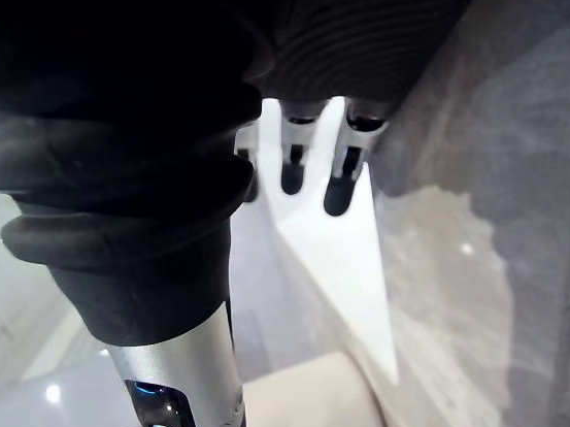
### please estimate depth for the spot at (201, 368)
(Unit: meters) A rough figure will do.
It's 0.09 meters away.

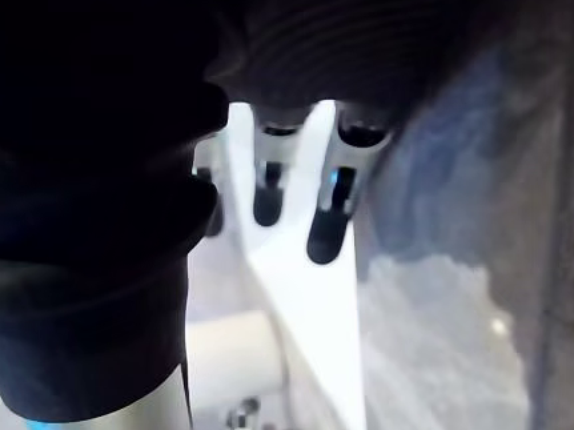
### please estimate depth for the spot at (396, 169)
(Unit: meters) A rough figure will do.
It's 0.15 meters away.

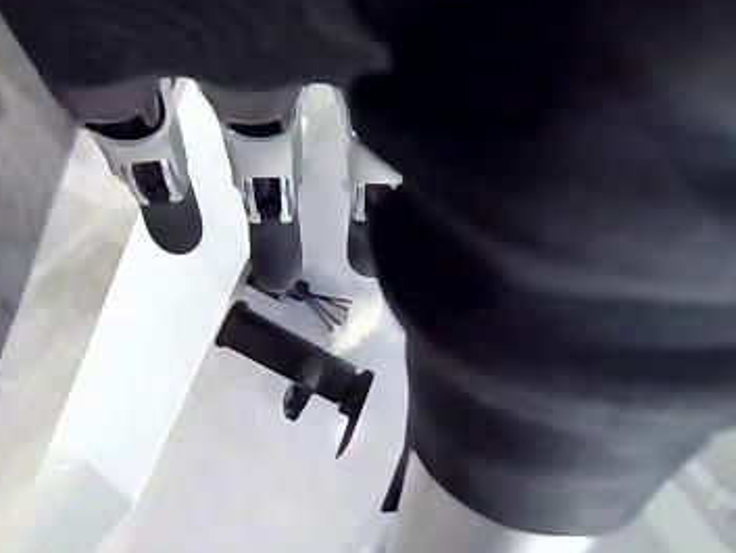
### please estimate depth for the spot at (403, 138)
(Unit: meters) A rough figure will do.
It's 0.07 meters away.

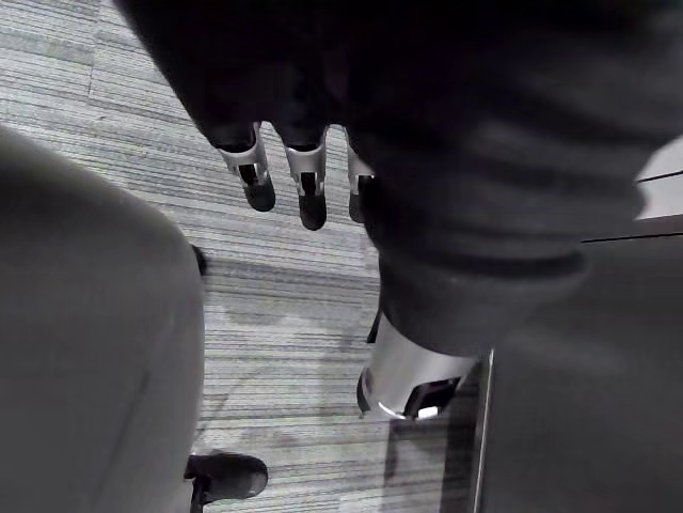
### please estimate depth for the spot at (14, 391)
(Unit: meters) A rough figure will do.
It's 0.08 meters away.

